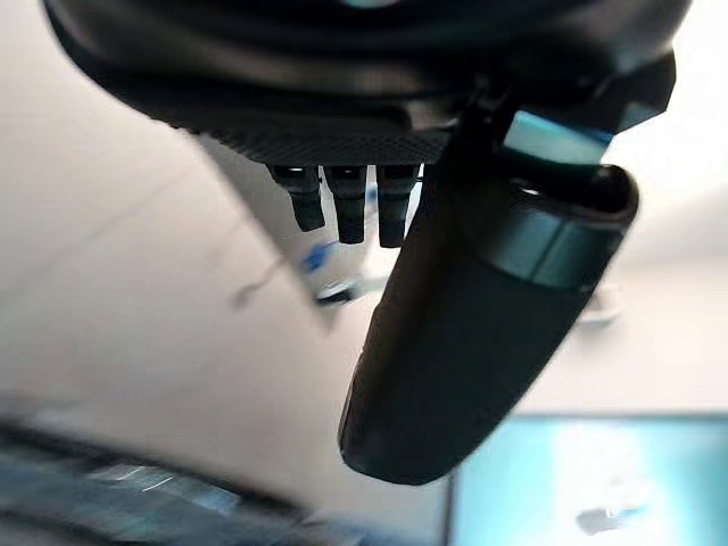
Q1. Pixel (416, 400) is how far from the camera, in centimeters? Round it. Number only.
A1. 7

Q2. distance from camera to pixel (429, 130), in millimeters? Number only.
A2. 55

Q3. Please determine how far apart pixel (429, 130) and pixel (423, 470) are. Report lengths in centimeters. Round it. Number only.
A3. 7

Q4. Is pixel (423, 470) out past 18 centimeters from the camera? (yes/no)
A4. no

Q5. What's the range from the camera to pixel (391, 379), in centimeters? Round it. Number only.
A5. 7

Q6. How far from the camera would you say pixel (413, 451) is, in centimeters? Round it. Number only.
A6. 7

